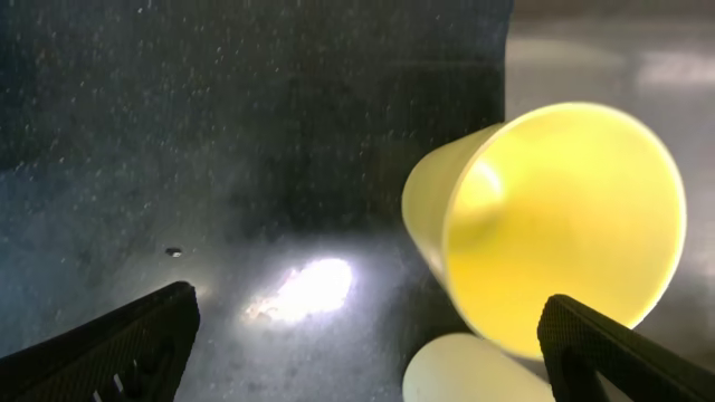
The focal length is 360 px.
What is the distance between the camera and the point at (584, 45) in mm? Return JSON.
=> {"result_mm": 198}
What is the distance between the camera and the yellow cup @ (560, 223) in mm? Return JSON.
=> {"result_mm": 149}
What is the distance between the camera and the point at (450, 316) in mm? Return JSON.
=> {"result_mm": 199}
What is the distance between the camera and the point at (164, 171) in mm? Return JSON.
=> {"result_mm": 172}
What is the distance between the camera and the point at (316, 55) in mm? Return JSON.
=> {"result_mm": 178}
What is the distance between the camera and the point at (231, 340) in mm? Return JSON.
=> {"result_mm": 183}
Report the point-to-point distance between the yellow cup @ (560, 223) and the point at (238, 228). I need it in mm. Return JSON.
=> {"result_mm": 145}
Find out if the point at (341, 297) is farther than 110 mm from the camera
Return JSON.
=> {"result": true}
